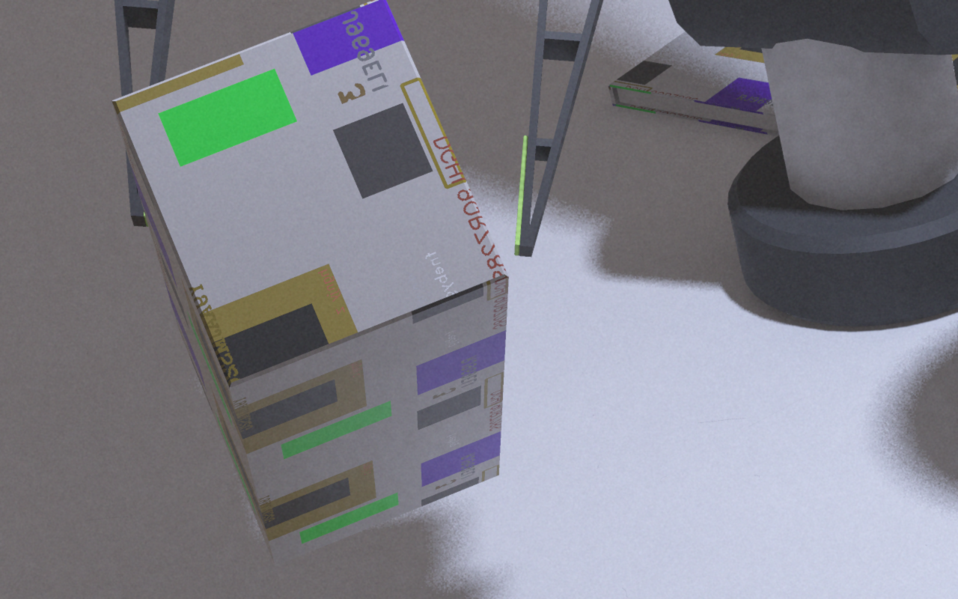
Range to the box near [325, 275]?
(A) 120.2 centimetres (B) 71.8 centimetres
(B) 71.8 centimetres
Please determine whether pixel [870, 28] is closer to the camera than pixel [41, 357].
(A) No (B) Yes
(B) Yes
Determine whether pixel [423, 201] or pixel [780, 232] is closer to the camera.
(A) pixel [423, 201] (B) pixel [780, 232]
(A) pixel [423, 201]
